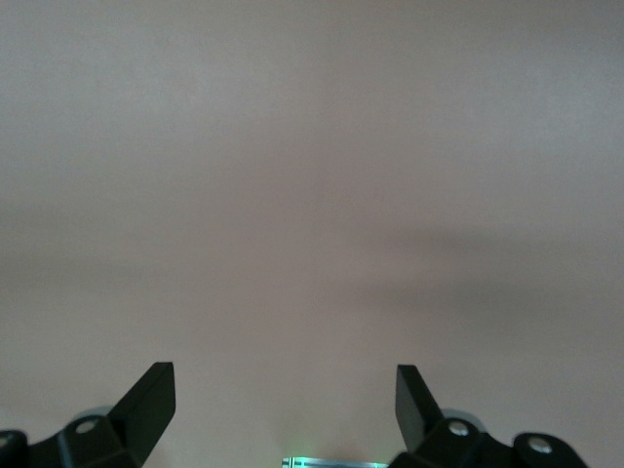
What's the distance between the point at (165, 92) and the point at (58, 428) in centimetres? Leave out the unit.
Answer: 61.0
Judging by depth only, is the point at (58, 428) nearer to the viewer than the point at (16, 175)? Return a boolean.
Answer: false
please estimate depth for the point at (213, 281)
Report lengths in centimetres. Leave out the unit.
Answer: 58.8
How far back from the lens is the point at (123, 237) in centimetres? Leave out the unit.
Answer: 57.4
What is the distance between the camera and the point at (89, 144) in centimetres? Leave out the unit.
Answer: 54.1
